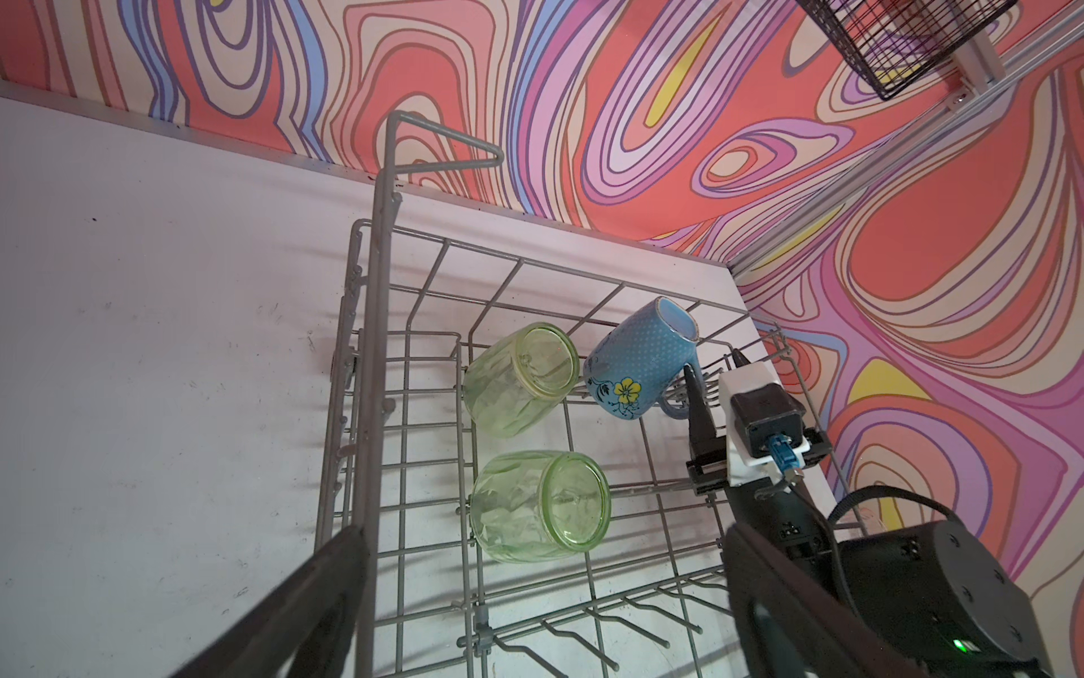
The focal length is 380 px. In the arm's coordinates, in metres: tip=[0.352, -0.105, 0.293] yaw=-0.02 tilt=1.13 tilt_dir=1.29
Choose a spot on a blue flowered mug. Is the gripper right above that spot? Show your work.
Blue flowered mug: pixel (640, 364)
Where the gripper would land: (367, 592)
Gap right in the image ≈ 0.177 m
Gap up in the image ≈ 0.164 m
Image right, in the arm's axes = (cos(yaw), sin(yaw)) = (cos(-0.02), sin(-0.02)) = (1.000, -0.020)
Image up, in the arm's axes = (-sin(yaw), cos(yaw)) = (0.020, 1.000)
Move = gap right × image right + gap up × image up = 0.177 × (1.000, -0.020) + 0.164 × (0.020, 1.000) = (0.180, 0.160) m
Target = tip + move = (0.352, -0.105) + (0.180, 0.160) = (0.532, 0.055) m
Length of the move = √(0.180² + 0.160²) = 0.241 m
Lined up (within 0.02 m)? 0.241 ≥ 0.02, so no
